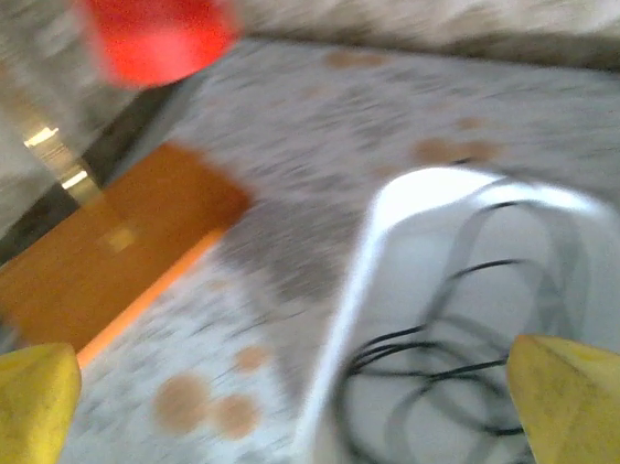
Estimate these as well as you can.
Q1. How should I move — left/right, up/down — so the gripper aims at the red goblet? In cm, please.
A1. 7 to the left, then 7 up

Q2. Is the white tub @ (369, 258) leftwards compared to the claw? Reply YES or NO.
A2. NO

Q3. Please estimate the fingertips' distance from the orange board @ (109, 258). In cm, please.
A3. 30

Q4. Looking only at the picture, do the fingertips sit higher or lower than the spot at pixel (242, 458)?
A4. higher

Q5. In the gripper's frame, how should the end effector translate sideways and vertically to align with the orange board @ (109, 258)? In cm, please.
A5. 15 to the left, then 12 down

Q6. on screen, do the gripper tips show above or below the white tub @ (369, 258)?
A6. below

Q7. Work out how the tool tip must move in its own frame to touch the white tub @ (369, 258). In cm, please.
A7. 6 to the right, then 12 down, then 22 forward

